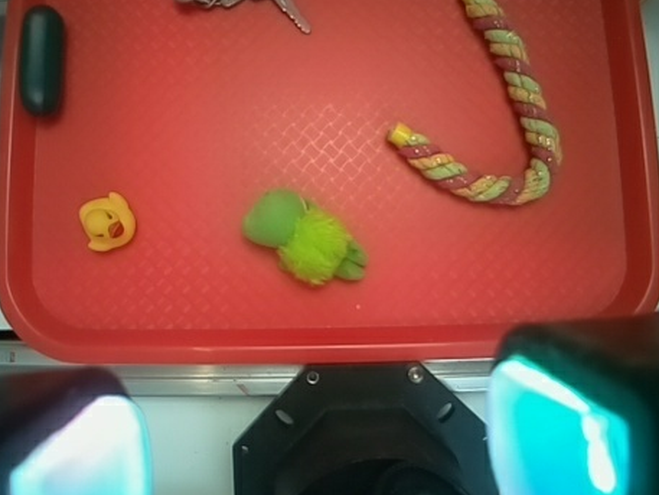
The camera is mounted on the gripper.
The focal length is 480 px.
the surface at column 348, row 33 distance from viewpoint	29.2 cm.
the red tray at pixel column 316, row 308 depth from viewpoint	28.4 cm.
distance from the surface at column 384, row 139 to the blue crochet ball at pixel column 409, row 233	Blue crochet ball not found.
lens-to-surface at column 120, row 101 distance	28.4 cm.
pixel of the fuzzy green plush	column 302, row 235
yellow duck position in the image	column 111, row 224
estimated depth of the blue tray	No blue tray in view.
